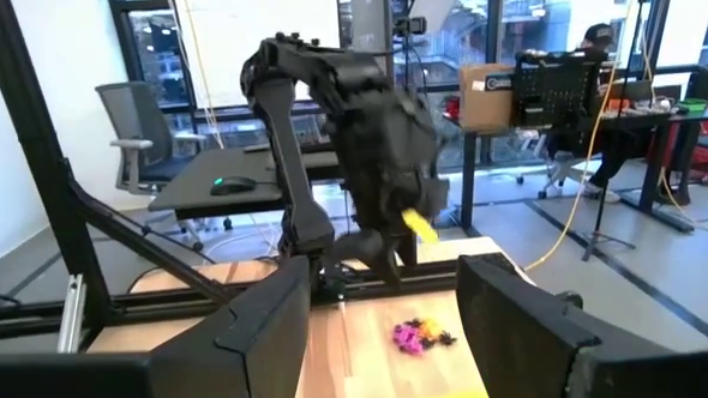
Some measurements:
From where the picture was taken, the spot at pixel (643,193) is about 2.95 m away.
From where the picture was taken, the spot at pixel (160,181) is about 2.64 m away.
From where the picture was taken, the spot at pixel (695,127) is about 2.78 m away.
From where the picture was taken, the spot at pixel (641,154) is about 2.89 m away.
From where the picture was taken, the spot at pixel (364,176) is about 0.42 m away.
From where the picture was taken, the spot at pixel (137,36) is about 3.22 m away.
